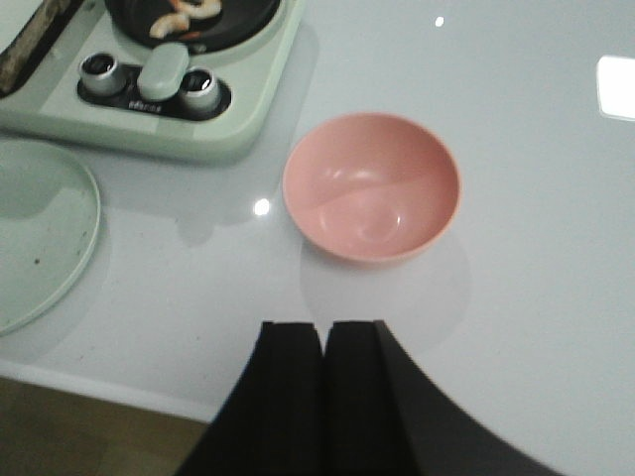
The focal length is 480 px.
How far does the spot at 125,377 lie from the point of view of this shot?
The depth is 35.5 cm.
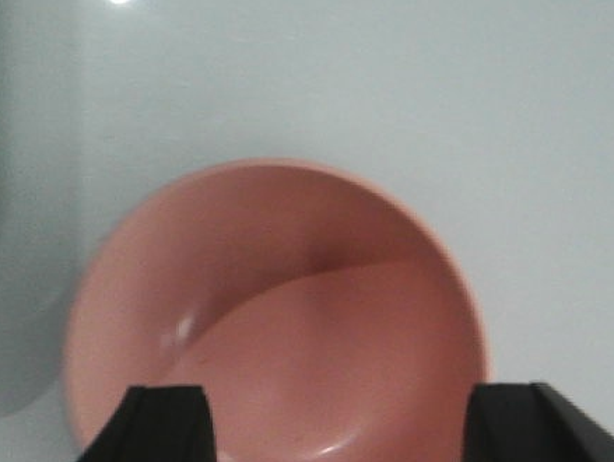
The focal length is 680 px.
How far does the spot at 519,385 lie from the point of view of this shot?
The depth is 10.5 cm.
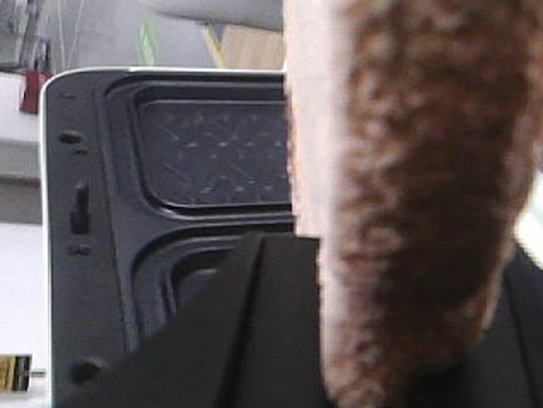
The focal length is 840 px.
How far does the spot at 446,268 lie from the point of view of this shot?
The depth is 7.4 cm.
